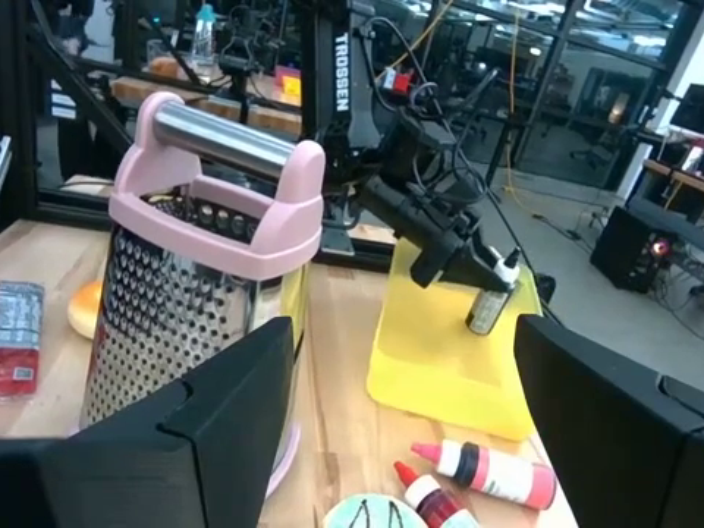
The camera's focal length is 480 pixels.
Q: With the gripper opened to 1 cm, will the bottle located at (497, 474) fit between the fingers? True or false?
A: false
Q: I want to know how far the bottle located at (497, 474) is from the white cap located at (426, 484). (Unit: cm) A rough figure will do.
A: 7 cm
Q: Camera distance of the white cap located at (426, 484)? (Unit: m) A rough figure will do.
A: 0.36 m
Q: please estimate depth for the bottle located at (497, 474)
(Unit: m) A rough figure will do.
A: 0.39 m
